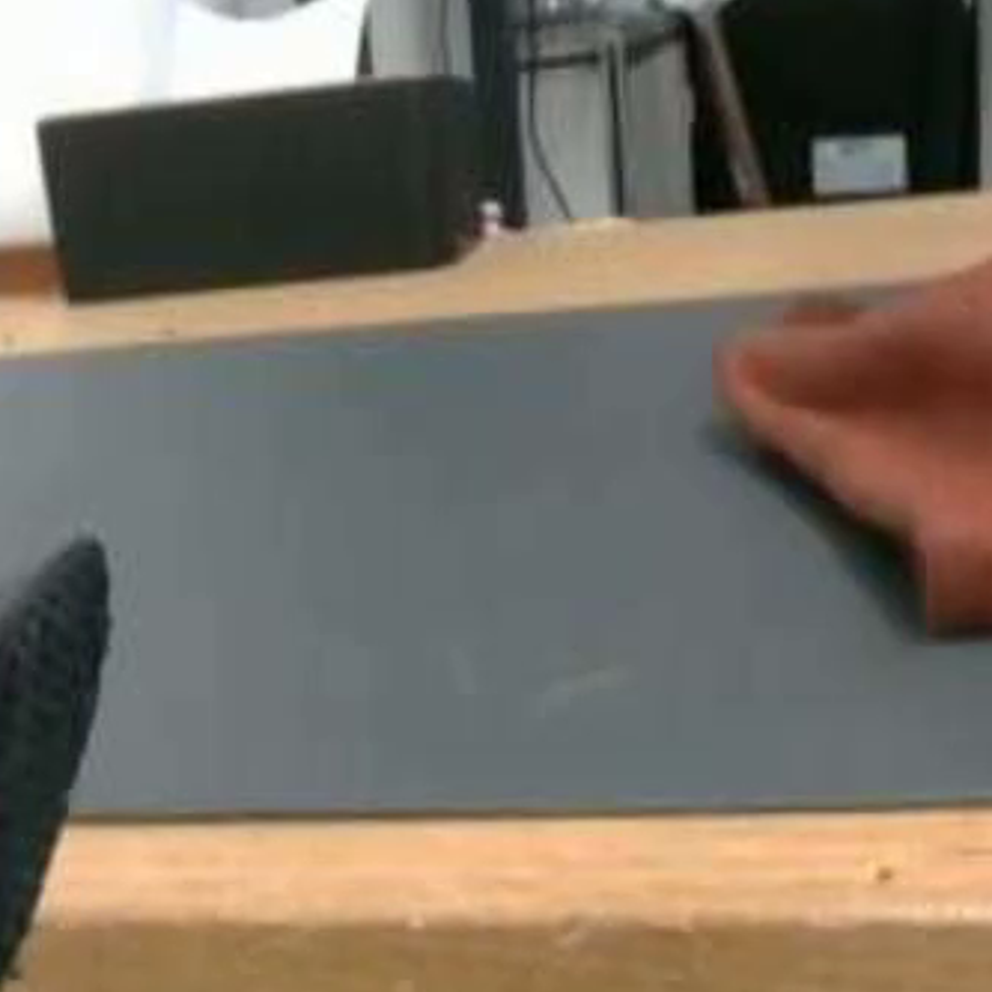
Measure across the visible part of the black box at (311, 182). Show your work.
True size ~ 24.2 cm
Opposite edges: (48, 208), (478, 166)
Size in pixels = sqrt((478 - 48)**2 + (208 - 166)**2) = 432 px
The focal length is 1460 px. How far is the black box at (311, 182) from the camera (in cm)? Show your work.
Depth = focal length * true size / size in pixels = 1460 * 24.2 / 432 = 81.8 cm
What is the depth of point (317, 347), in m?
0.627
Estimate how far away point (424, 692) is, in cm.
28.8
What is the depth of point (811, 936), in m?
0.209
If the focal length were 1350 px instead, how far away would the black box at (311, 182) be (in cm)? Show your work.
Depth = focal length * true size / size in pixels = 1350 * 24.2 / 432 = 75.6 cm
